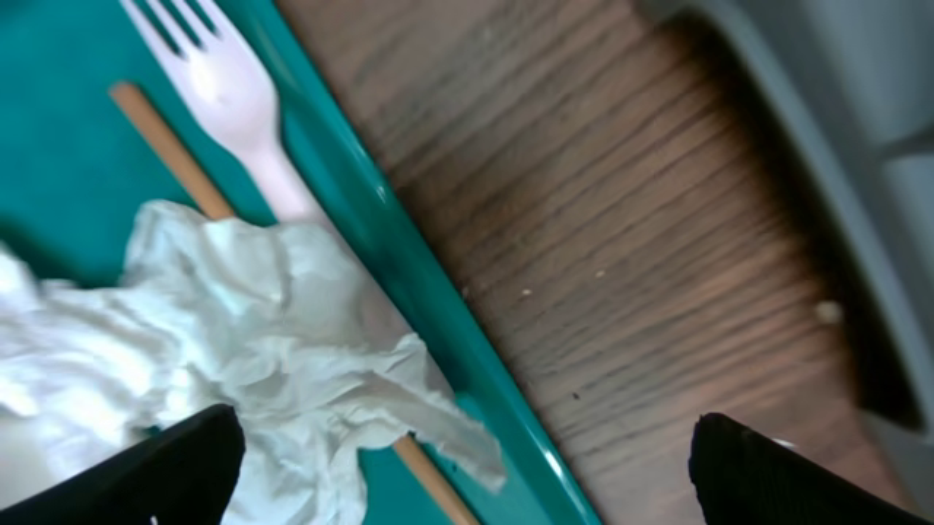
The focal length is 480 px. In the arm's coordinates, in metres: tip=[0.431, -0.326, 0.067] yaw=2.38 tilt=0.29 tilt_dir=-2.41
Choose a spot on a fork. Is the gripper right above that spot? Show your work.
Fork: pixel (212, 66)
Spot straight below the gripper: (462, 347)
Offset right in the picture ≈ -0.072 m
Offset up in the picture ≈ 0.082 m
Picture right, in the arm's axes = (cos(yaw), sin(yaw)) = (cos(2.38), sin(2.38)) = (-0.724, 0.690)
Picture up, in the arm's axes = (-sin(yaw), cos(yaw)) = (-0.690, -0.724)
Move = offset right × picture right + offset up × picture up = -0.072 × (-0.724, 0.690) + 0.082 × (-0.690, -0.724) = (-0.004, -0.109) m
Goal = tip + move = (0.431, -0.326) + (-0.004, -0.109) = (0.427, -0.435) m
Length of the move = √((-0.004)² + (-0.109)²) = 0.109 m
Lined up (within 0.02 m)? 0.109 ≥ 0.02, so no
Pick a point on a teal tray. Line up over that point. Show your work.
Teal tray: pixel (85, 172)
Spot straight below the gripper: (462, 347)
Offset right in the picture ≈ -0.116 m
Offset up in the picture ≈ 0.052 m
Picture right, in the arm's axes = (cos(yaw), sin(yaw)) = (cos(2.38), sin(2.38)) = (-0.724, 0.690)
Picture up, in the arm's axes = (-sin(yaw), cos(yaw)) = (-0.690, -0.724)
Move = offset right × picture right + offset up × picture up = -0.116 × (-0.724, 0.690) + 0.052 × (-0.690, -0.724) = (0.048, -0.118) m
Goal = tip + move = (0.431, -0.326) + (0.048, -0.118) = (0.479, -0.444) m
Length of the move = √(0.048² + (-0.118)²) = 0.127 m
Lined up before moving (within 0.02 m)? 0.127 ≥ 0.02, so no
